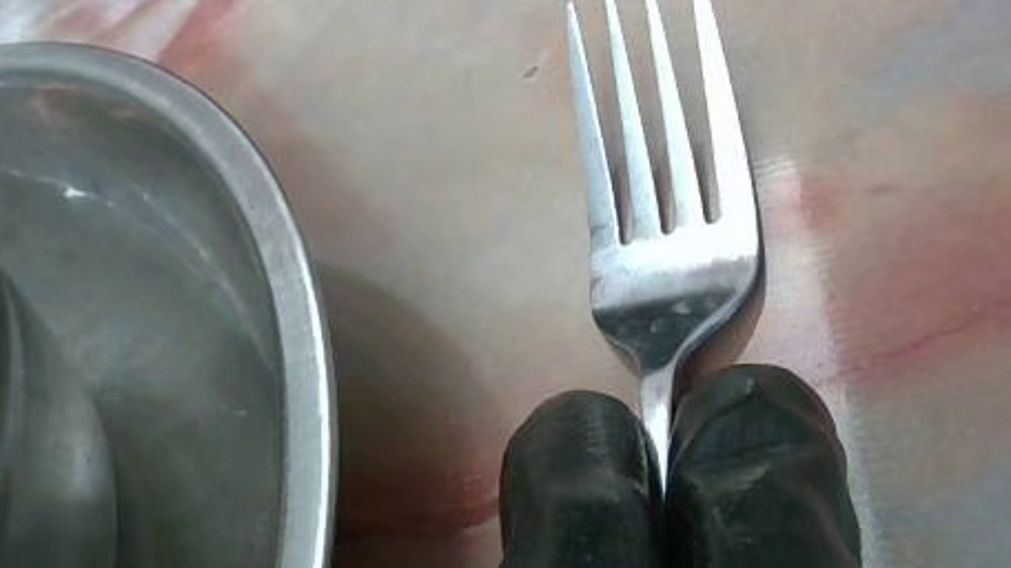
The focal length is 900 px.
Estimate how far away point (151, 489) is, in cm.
12.7
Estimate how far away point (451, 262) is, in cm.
13.2
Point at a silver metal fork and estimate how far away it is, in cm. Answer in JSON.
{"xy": [672, 276], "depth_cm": 11.7}
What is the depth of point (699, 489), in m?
0.08
